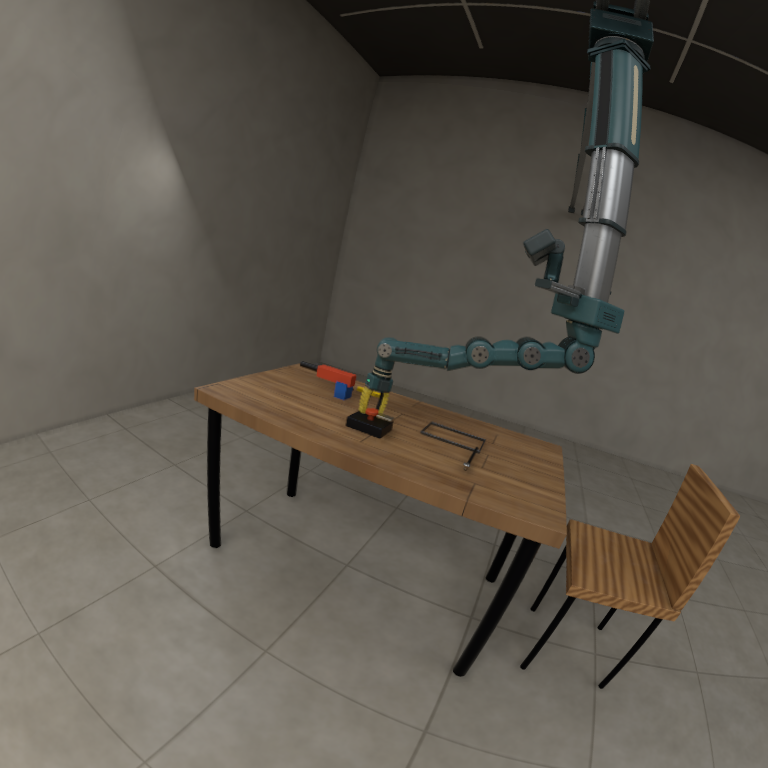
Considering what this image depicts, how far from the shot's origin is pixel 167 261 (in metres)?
2.48

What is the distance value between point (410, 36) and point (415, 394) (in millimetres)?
4121

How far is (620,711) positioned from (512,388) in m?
3.46

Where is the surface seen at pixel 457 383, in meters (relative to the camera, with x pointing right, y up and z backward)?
(0.838, 0.006, -4.335)

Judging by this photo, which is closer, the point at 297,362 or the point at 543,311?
the point at 543,311

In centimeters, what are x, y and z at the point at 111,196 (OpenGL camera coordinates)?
(-177.1, 121.8, -185.3)

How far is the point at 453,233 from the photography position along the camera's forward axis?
4.04m

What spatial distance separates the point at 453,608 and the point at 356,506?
0.83 metres

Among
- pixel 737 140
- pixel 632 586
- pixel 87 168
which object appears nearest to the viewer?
pixel 632 586

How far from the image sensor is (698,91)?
206.3 centimetres

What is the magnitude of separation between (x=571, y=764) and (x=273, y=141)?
14.629 feet

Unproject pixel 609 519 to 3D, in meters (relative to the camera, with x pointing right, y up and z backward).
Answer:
(1.640, -0.986, -2.349)

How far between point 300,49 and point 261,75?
649 millimetres

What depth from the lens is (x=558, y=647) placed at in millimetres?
1242

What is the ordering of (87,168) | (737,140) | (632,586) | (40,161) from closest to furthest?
(632,586) → (40,161) → (87,168) → (737,140)

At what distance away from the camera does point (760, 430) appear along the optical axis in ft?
9.47

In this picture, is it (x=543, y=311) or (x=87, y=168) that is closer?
(x=87, y=168)

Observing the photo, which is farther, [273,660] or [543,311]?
[543,311]

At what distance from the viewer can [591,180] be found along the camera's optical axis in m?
0.96

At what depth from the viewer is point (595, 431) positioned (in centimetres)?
377.3

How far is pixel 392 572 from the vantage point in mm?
1615

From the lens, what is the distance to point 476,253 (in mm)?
3982

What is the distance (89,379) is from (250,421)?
1.86 m
